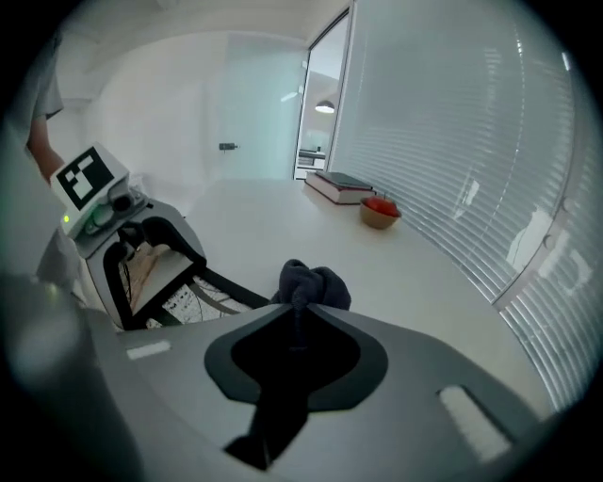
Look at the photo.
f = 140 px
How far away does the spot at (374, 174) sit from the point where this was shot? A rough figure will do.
59 cm.
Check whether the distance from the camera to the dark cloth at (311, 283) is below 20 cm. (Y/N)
Y.
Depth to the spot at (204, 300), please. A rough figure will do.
13 cm.
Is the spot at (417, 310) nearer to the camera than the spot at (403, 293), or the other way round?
The spot at (417, 310).
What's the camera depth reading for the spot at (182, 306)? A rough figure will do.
12 cm.
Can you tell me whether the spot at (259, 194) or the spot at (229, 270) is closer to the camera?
The spot at (229, 270).
